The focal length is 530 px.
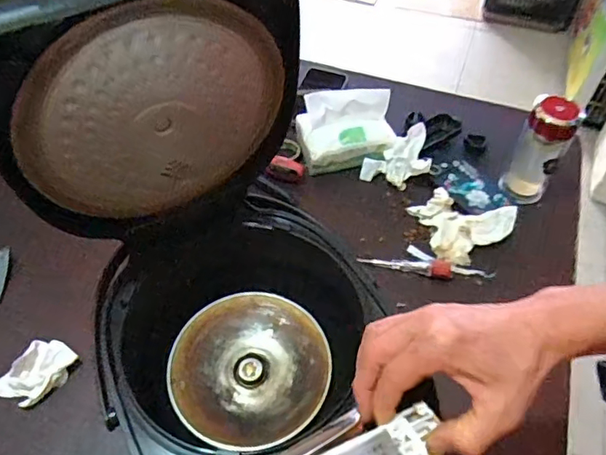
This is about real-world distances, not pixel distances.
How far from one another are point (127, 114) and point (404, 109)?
593mm

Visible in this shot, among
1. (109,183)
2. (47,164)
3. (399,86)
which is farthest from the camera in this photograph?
(399,86)

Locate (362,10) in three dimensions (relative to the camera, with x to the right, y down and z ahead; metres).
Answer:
(0.288, -1.050, 2.523)

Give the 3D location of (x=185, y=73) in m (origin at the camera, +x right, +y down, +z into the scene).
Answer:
(-0.098, -0.127, 0.434)

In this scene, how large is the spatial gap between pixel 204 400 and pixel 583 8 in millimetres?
2408

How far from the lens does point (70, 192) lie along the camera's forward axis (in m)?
0.46

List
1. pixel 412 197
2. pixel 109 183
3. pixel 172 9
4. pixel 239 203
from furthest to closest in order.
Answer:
pixel 412 197
pixel 239 203
pixel 109 183
pixel 172 9

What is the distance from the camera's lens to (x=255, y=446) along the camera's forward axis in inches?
21.06

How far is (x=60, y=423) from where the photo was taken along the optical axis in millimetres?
615

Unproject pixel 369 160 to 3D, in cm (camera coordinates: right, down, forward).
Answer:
(10.2, -10.4, 81.4)

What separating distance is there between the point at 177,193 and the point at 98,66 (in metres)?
0.18

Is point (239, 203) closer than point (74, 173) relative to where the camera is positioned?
No

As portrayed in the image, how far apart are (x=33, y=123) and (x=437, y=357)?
13.44 inches

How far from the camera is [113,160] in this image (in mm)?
469

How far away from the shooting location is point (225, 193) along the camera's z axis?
578mm

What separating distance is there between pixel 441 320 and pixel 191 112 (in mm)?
277

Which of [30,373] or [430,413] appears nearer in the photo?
[430,413]

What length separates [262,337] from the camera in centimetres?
61.3

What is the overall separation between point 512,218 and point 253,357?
0.42 metres

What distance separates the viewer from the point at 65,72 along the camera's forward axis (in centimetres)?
38.1

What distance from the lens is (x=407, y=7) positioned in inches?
98.45

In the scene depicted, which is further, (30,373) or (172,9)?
(30,373)

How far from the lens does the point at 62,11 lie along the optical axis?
1.135 ft
